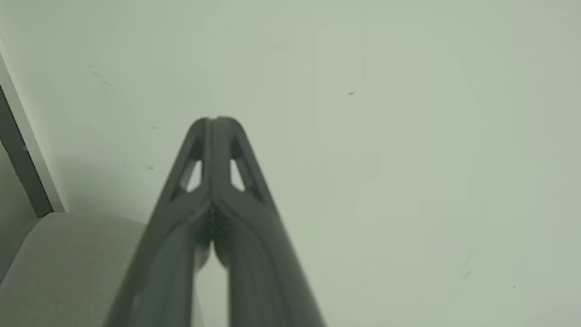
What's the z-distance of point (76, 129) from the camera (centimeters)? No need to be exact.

About 68 centimeters

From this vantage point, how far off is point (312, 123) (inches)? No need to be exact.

About 26 inches

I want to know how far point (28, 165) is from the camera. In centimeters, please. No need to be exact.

About 72 centimeters

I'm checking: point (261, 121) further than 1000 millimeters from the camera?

No

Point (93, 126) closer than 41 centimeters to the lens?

No

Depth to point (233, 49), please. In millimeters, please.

About 630 millimeters

